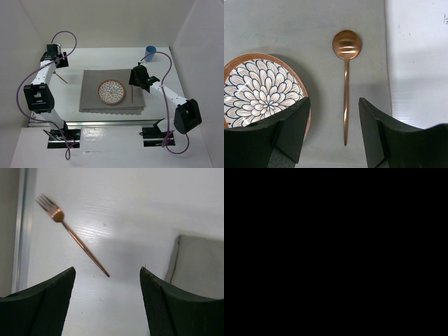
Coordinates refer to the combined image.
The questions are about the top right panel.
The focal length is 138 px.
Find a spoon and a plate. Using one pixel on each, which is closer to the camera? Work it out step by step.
Spoon: at (345, 87), depth ≈ 25.3 cm
Plate: at (259, 87), depth ≈ 27.9 cm
Compare the depths: 25.3 < 27.9
Answer: spoon
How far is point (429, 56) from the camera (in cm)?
22.9
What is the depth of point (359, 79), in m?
0.251
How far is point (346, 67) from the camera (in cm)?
24.8
